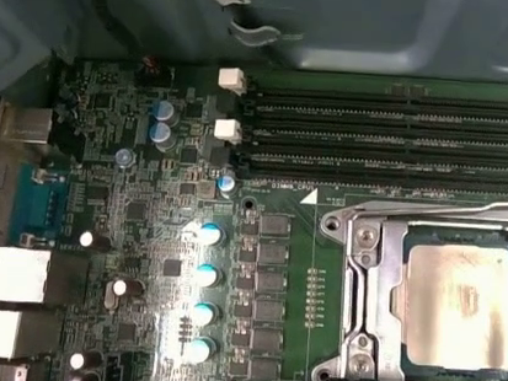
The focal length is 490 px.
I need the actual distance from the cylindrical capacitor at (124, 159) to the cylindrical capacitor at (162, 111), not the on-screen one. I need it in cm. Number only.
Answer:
2.4
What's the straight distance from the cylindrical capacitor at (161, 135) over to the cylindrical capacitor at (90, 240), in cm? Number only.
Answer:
4.6
